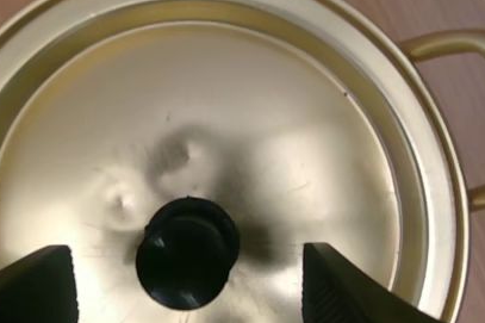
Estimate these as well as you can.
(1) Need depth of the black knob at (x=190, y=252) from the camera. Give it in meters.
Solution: 0.118 m.
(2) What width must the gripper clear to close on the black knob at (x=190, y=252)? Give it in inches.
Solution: 0.9 in.
